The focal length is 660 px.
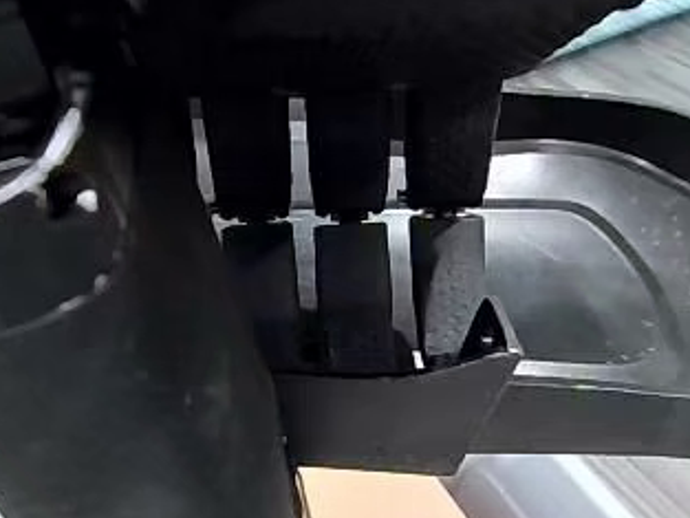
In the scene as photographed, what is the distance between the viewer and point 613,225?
0.707 ft

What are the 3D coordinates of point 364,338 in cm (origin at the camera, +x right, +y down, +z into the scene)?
(0.3, 1.2, 10.0)

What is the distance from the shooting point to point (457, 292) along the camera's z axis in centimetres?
10.3

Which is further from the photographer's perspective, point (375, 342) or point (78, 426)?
point (375, 342)

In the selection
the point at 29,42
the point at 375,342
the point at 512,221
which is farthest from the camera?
the point at 512,221

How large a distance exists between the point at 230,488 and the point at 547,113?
21.1cm

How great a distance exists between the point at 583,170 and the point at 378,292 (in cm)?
16.0

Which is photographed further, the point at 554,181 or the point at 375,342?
the point at 554,181

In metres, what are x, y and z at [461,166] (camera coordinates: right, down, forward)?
(0.017, -0.013, 0.102)

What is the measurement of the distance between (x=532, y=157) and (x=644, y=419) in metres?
0.136

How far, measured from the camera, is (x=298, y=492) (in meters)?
0.093

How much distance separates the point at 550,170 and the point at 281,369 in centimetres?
16.7

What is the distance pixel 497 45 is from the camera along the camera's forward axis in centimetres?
6.8

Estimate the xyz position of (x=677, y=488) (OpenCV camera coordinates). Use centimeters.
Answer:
(49.5, 34.4, 100.8)

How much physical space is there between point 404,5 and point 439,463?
7.3cm

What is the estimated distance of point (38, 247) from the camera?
0.052m

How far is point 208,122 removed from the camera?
101 millimetres

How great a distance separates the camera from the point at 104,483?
0.066m

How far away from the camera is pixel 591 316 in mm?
181

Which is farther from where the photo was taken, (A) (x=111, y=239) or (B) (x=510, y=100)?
(B) (x=510, y=100)

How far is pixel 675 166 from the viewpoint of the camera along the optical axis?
246 millimetres

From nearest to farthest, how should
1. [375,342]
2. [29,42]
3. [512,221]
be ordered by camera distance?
[29,42], [375,342], [512,221]
